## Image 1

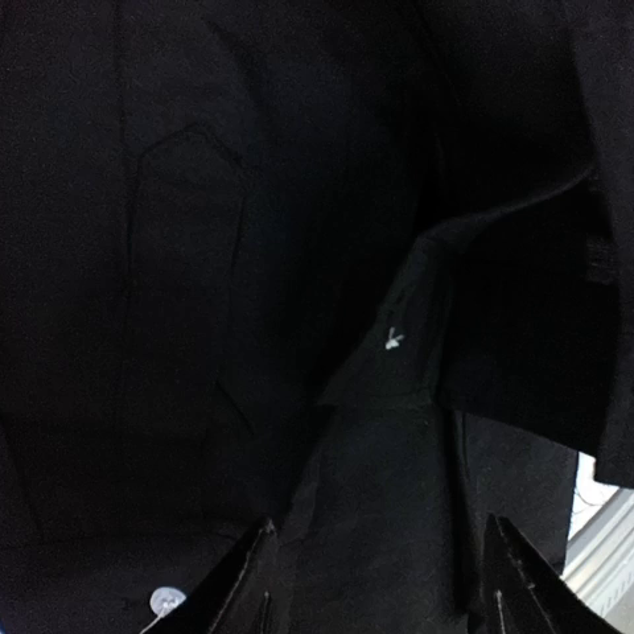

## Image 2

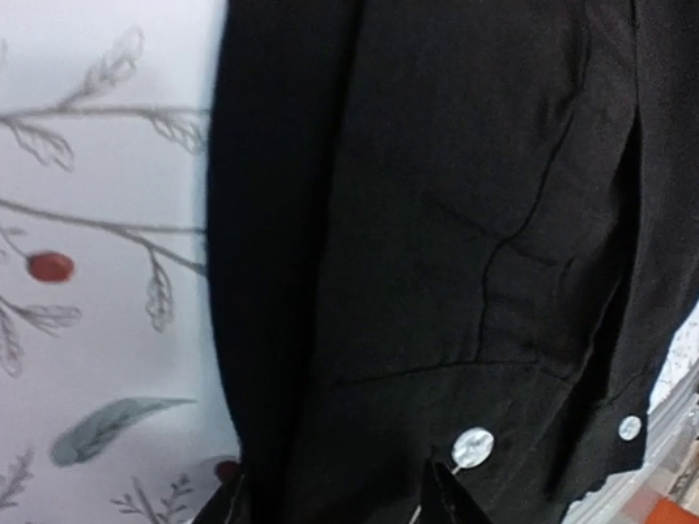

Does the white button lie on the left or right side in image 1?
Left.

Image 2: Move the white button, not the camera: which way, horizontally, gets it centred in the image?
Left.

